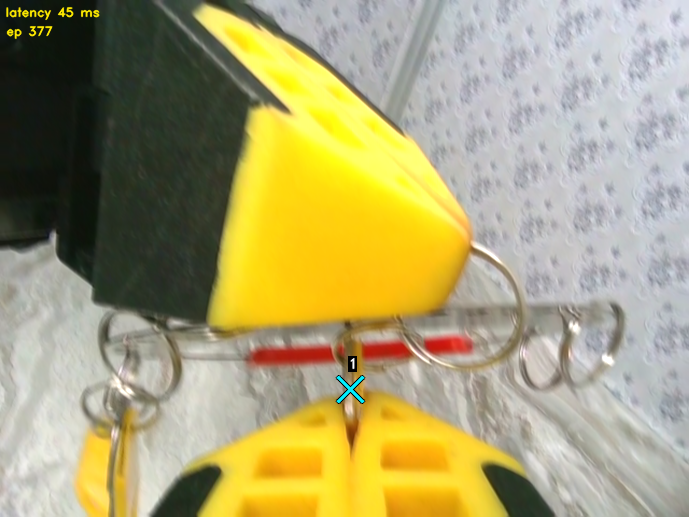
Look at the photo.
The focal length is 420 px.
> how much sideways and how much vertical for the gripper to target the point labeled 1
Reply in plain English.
0 millimeters to the left and 11 millimeters up, then it's aligned.
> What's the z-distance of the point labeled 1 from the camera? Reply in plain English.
The depth is 86 millimeters.
